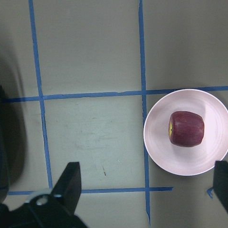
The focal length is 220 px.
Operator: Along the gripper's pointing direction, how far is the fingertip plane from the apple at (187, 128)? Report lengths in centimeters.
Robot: 27.5 cm
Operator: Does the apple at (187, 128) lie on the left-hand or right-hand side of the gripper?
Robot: right
